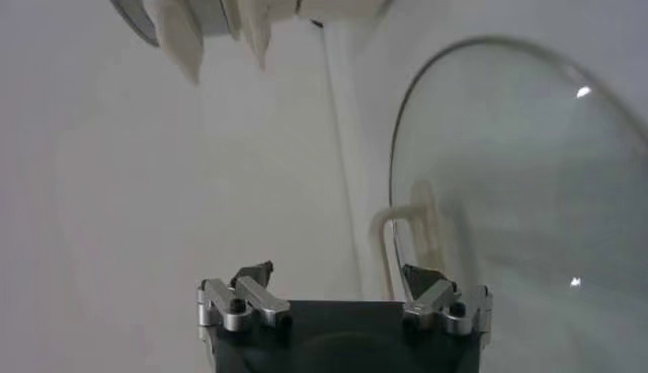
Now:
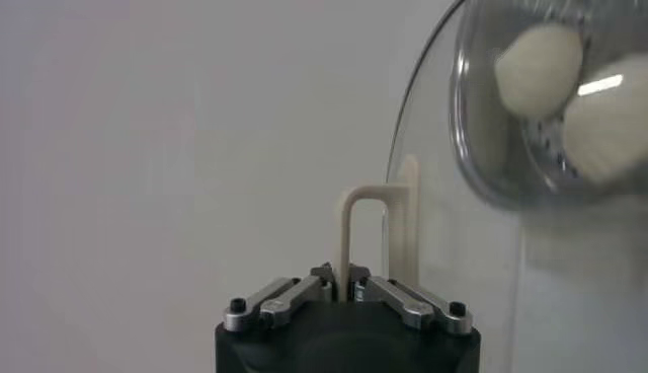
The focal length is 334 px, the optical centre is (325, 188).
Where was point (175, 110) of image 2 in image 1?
out of view
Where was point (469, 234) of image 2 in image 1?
[288, 123]
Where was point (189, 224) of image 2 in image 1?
[25, 188]
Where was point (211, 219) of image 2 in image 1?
[46, 177]
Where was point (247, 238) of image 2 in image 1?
[87, 185]
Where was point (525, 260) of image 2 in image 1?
[337, 130]
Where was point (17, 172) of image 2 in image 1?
out of view
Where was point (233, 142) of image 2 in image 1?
[44, 100]
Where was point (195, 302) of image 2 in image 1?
[56, 257]
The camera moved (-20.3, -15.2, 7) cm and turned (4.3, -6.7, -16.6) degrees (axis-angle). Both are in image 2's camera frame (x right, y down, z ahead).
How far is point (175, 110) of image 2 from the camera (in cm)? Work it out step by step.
In image 1: out of view, so can't triangulate
Depth: about 56.0 cm
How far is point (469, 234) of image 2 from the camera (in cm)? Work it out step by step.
In image 1: (288, 123)
Lens distortion: small
With the camera's turn undone = (288, 123) rotated by (-4.3, 6.7, 16.6) degrees = (343, 146)
Shift in x = 343 - 469 = -126 px
Pixels from centre = 343 - 325 = 18 px
Depth = (focal length * move right - pixels from centre * move ahead) / shift = (334 * (-20.3) - 18 * 7) / (-126) = (-6780.2 - 126) / (-126) = -6906.2 / (-126) = 54.8 cm
